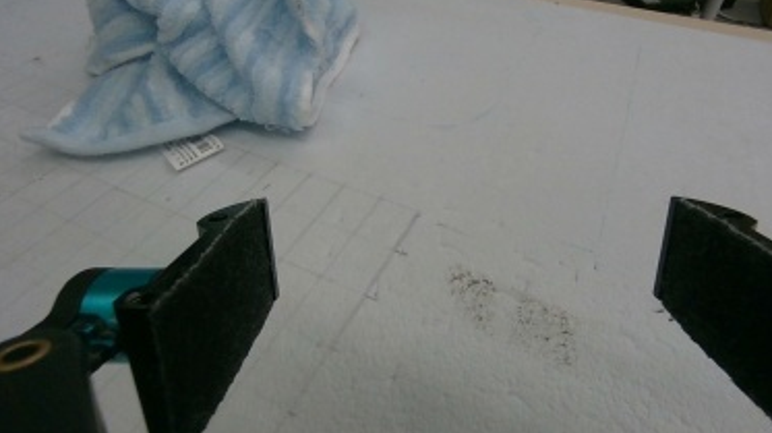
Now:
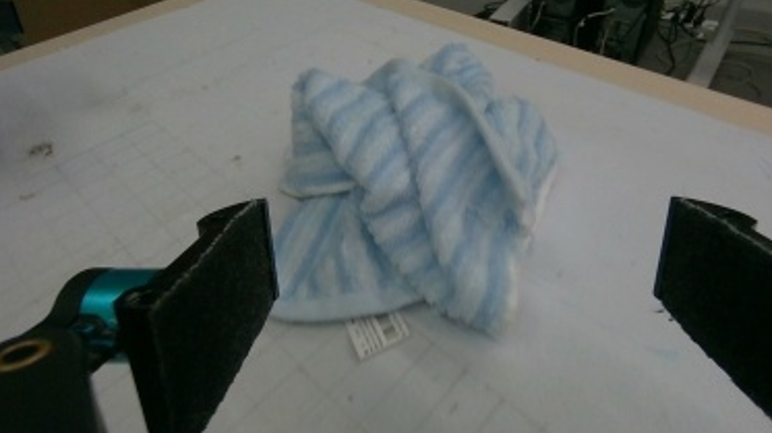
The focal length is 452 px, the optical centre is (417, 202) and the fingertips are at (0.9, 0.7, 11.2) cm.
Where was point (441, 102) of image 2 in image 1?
out of view
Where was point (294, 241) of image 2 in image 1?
[104, 98]
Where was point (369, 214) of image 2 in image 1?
[166, 43]
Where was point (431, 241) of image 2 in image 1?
[229, 57]
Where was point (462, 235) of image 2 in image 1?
[255, 43]
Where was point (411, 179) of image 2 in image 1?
[202, 4]
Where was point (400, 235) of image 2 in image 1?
[201, 60]
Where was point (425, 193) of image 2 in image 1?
[215, 13]
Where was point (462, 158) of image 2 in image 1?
out of view
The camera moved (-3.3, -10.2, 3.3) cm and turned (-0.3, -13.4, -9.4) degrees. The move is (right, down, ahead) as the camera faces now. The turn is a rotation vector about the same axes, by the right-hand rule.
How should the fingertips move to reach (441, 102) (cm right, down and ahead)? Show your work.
Match in image 1: out of view, so can't triangulate
Estimated depth ≈ 22.5 cm
Right of the camera = (x − centre x) × depth / focal length = (441 − 417) × 22.5 / 452 = 1.2 cm
Down from the camera = (y − centre y) × depth / focal length = (102 − 202) × 22.5 / 452 = -5.0 cm
From the fingertips = (right, down, depth) − fingertips = (1.2, -5.0, 22.5) − (0.9, 0.7, 11.2) = (0.3, -5.7, 11.3) cm
Would the fingertips close on that exact spot? no
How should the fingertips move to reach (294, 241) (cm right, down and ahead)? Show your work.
Match in image 1: (104, 98)
Lens distortion: small
With the camera's turn undone = (104, 98) rotated by (0.3, 13.4, 9.4) degrees = (258, 71)
Disparity in y = 71 − 241 = -170 px
Pixels from centre = 71 − 202 = -131 px
Depth = (focal length × move down − pixels from centre × move ahead) / disparity = (452 × (-10.2) − (-131) × 3.3) / (-170) = (-4610.4 − (-432.3)) / (-170) = -4178.1 / (-170) = 24.6 cm
Right of the camera = (x − centre x) × depth / focal length = (294 − 417) × 24.6 / 452 = -6.7 cm
Down from the camera = (y − centre y) × depth / focal length = (241 − 202) × 24.6 / 452 = 2.1 cm
From the fingertips = (right, down, depth) − fingertips = (-6.7, 2.1, 24.6) − (0.9, 0.7, 11.2) = (-7.6, 1.4, 13.4) cm
Would the fingertips close on that exact spot? no
